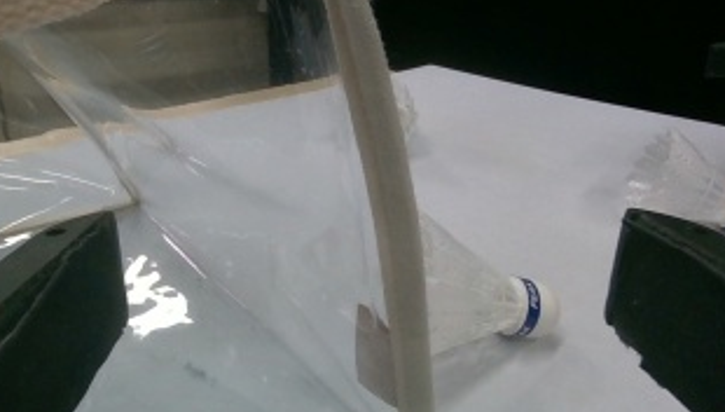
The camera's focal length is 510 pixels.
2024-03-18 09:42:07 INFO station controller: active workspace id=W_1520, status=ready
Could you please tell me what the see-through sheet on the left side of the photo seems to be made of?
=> Clear, flexible plastic
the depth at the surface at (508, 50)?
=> 1.004 metres.
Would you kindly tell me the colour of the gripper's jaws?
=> The gripper's jaws are black.
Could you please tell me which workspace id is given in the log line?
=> W_1520
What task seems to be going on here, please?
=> The gripper seems to be handling shuttlecocks and a clear plastic bag on a table.
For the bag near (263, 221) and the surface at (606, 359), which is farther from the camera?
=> The bag near (263, 221).
